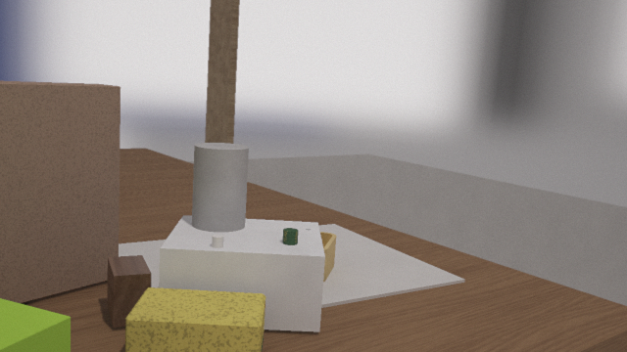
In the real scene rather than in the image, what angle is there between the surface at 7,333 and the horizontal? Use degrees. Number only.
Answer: 0
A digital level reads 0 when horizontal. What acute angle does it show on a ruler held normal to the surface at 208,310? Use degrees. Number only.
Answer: 90
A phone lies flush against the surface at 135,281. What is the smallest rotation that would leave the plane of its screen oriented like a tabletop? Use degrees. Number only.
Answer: 90
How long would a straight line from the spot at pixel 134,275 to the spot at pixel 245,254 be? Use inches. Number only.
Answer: 3
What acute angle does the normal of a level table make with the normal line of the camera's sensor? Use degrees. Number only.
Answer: 80
